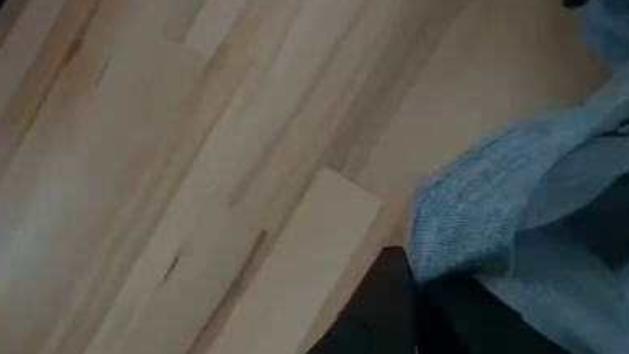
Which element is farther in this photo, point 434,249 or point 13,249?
point 13,249

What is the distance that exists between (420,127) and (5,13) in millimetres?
295

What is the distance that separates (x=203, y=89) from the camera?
0.338 m

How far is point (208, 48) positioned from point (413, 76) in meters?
0.129

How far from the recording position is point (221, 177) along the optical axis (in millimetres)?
329

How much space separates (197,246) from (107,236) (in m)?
0.062

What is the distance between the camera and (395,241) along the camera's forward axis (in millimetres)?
294

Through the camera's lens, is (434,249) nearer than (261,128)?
Yes

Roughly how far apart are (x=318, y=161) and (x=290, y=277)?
0.069m

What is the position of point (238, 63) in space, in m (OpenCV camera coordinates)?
(-0.045, -0.069, 0.333)

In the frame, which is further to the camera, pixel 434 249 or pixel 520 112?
pixel 520 112

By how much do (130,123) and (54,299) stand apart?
121 millimetres

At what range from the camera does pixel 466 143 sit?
11.30 inches

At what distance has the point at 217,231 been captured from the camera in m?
0.326

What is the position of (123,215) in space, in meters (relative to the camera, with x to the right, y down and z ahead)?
(-0.117, 0.024, 0.346)

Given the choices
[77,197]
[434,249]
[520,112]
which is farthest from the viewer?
[77,197]

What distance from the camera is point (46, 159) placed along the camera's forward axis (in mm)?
367

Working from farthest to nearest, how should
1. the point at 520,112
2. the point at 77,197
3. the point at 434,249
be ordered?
the point at 77,197, the point at 520,112, the point at 434,249

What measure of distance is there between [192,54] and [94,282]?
0.507 feet

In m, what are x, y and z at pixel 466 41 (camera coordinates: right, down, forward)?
(0.086, -0.076, 0.292)

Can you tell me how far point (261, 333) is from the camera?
312 mm

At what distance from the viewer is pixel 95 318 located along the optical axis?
0.345 m

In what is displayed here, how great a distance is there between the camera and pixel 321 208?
30.8 centimetres
